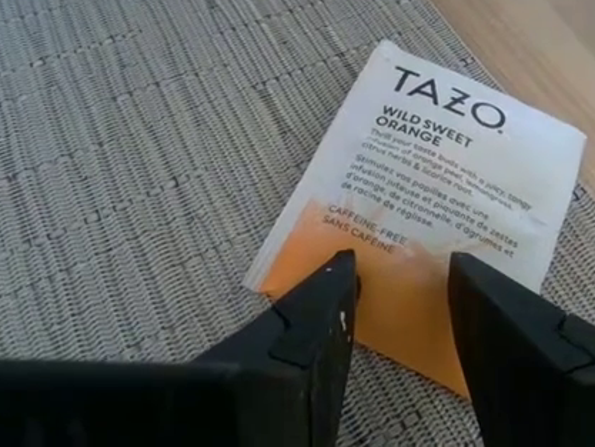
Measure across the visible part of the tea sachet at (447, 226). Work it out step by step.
Real span ≈ 6.0 cm
Opposite edges: (312, 158), (544, 275)
Span in pixels = √((544 − 312)² + (275 − 158)²) = 260 px
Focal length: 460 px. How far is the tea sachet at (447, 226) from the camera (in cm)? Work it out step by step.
Depth = focal length × real span / span in pixels = 460 × 6.0 / 260 = 10.6 cm
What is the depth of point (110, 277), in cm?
10.1
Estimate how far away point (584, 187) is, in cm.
12.6
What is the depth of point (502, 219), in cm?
10.8
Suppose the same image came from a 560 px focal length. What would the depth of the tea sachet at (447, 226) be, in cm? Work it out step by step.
Depth = focal length × real span / span in pixels = 560 × 6.0 / 260 = 12.9 cm
